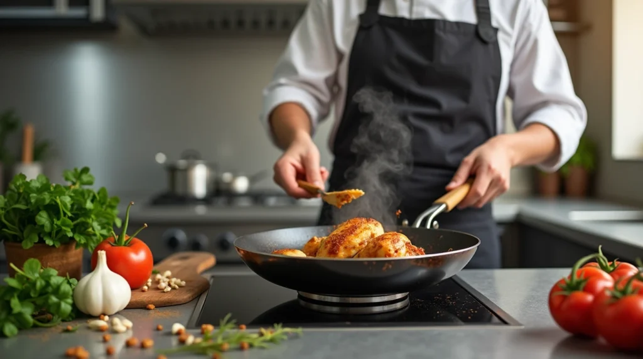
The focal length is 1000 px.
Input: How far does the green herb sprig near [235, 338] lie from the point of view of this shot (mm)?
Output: 1000 mm.
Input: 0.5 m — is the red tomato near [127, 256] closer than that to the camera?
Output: no
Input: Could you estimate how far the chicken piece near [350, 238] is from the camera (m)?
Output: Close to 1.193 m.
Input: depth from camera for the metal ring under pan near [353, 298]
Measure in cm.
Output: The depth is 116.0 cm.
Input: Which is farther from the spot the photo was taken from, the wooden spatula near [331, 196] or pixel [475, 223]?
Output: I think pixel [475, 223].
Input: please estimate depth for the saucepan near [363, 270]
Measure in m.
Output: About 1.081 m from the camera.
